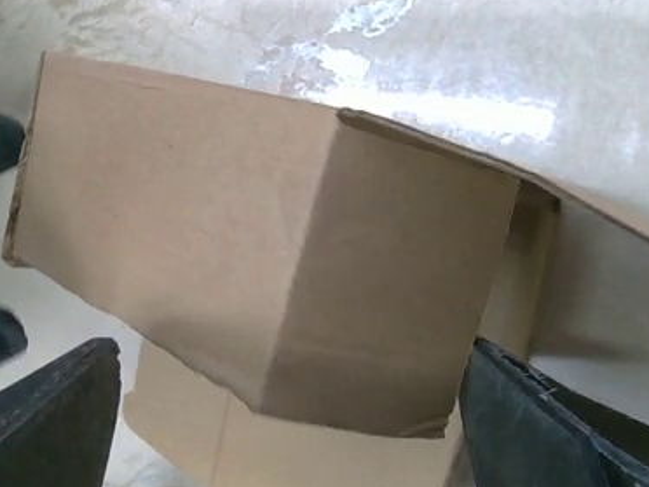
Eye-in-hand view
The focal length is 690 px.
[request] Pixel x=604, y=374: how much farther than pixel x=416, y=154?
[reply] about 0.079m
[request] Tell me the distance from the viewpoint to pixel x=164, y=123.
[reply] about 0.147m
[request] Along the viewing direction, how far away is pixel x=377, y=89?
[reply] about 0.241m
